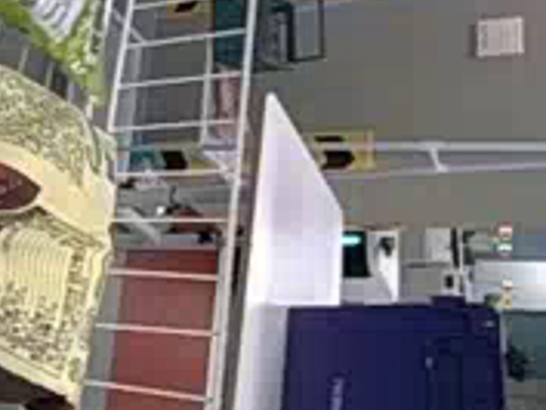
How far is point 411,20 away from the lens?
2.237 metres

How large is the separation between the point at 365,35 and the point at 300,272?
4.012ft

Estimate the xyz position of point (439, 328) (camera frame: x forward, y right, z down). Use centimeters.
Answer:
(109.4, 24.3, 18.4)

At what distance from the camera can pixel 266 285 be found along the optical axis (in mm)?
1130

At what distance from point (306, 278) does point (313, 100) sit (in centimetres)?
106.8

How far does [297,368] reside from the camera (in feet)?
3.786

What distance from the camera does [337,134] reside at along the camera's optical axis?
2201 mm

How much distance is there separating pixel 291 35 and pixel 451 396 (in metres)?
1.243

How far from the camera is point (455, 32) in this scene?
217.5cm

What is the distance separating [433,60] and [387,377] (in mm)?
1332

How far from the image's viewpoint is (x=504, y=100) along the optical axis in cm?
206.6

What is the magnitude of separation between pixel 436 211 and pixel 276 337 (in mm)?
1524

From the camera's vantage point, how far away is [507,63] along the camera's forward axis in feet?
6.868

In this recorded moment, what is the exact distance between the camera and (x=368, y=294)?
330.8 cm

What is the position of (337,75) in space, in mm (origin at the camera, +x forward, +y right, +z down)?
(2267, 204, -429)

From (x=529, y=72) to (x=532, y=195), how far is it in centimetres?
48.8

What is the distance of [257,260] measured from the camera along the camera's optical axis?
3.599 ft

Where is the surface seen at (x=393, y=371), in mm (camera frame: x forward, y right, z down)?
(1097, 175, 253)
